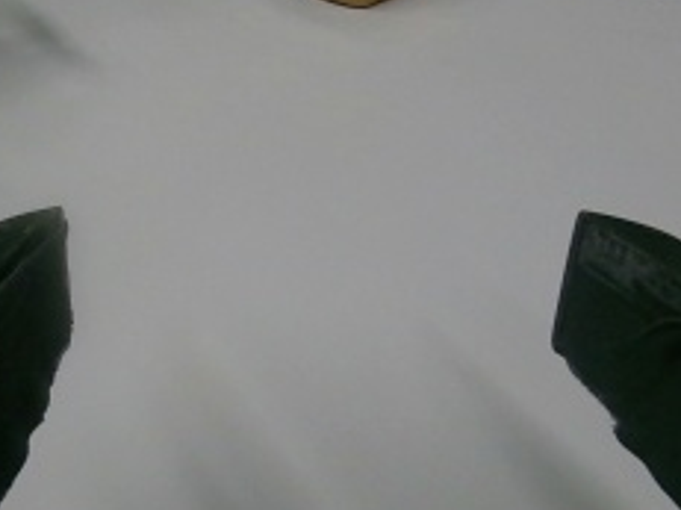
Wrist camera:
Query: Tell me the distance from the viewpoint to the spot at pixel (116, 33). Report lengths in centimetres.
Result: 39.4 centimetres.
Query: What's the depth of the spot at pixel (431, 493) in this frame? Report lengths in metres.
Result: 0.184 metres.
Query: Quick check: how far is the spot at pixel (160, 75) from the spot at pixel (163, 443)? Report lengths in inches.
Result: 9.3 inches.
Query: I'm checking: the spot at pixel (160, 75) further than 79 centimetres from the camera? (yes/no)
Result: No.
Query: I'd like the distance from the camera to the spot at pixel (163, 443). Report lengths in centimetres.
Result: 19.0 centimetres.
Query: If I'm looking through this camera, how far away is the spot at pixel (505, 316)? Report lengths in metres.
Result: 0.232 metres.
